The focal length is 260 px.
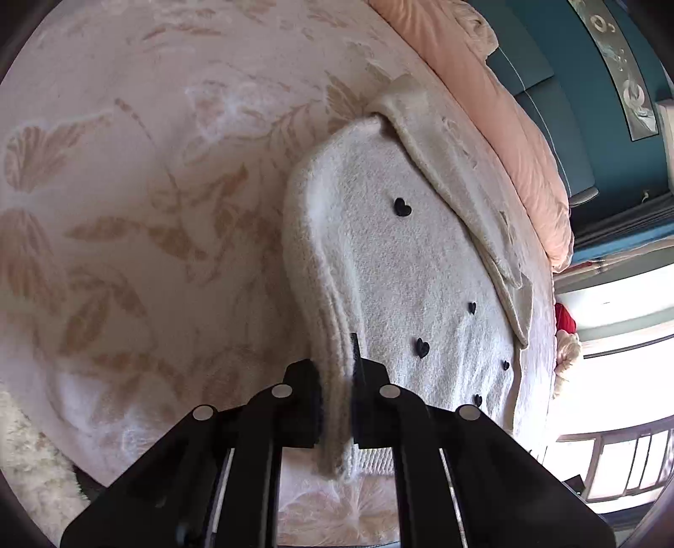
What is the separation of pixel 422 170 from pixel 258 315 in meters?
0.247

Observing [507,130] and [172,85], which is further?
[507,130]

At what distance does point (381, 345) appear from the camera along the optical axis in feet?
0.587

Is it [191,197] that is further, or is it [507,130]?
[507,130]

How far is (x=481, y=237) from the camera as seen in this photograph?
333mm

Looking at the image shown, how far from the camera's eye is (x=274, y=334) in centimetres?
14.1

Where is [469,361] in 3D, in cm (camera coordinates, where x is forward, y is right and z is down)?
(26.4, 15.6, 10.3)

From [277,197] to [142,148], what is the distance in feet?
0.314

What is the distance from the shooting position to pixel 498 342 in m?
0.338

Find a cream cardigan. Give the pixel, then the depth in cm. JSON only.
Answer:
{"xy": [405, 274], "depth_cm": 21.5}

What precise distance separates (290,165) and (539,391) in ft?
3.210

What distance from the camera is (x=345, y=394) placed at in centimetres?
9.0

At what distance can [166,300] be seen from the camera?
4.22 inches

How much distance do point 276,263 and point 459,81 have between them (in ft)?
2.820

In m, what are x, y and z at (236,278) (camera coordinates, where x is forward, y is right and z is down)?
(0.134, -0.054, 0.003)

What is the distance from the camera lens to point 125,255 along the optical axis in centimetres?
9.6

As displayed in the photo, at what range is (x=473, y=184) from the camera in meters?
0.362

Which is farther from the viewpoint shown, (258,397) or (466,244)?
(466,244)
